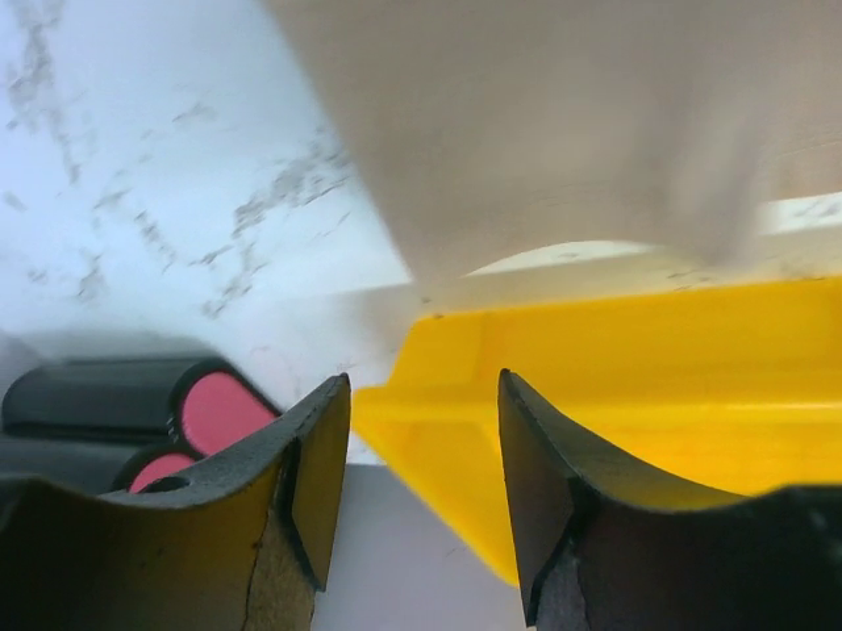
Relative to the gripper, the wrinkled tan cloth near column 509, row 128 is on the right.
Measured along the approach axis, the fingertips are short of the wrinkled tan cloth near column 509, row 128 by 0.075 meters.
